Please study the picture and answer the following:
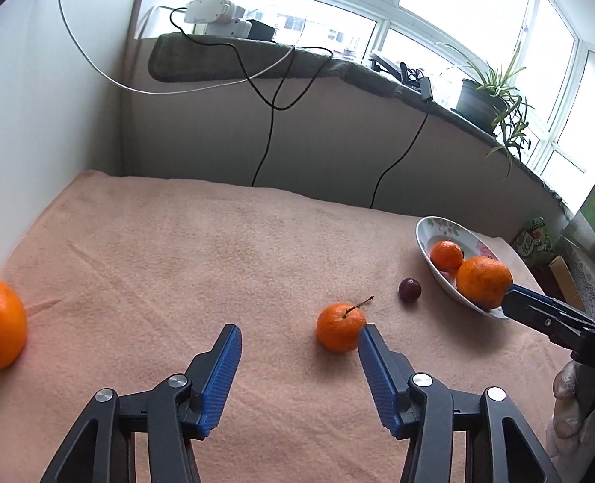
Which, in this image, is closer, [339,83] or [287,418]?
[287,418]

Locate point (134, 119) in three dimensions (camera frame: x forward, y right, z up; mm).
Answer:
(359, -283, 220)

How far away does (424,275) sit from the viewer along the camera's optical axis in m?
0.29

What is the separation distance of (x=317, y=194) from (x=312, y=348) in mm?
365

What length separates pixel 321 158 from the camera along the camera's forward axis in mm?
457

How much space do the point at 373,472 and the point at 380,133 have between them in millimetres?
489

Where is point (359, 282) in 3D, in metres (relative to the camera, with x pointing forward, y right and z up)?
(0.247, 0.060, -0.039)

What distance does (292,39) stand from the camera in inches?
36.28

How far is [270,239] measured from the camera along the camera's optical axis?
0.26 meters

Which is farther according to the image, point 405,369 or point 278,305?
point 278,305

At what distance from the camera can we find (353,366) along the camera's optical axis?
0.18 metres

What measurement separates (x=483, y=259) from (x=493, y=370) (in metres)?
0.12

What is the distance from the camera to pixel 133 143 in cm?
38.6

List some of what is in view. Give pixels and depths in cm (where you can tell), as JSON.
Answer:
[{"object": "mandarin", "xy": [446, 256], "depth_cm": 26.7}, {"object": "dark cherry", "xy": [409, 289], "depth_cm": 24.1}, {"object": "potted plant", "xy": [489, 93], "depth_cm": 40.9}, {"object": "stem", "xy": [358, 306]}, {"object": "pink cloth", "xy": [219, 243], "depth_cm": 24.0}, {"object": "charger block", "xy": [216, 14]}]

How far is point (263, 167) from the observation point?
1.488 ft

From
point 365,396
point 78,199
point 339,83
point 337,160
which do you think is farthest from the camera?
point 337,160

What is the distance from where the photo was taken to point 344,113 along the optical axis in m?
0.41

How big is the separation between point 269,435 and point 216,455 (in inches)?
1.36
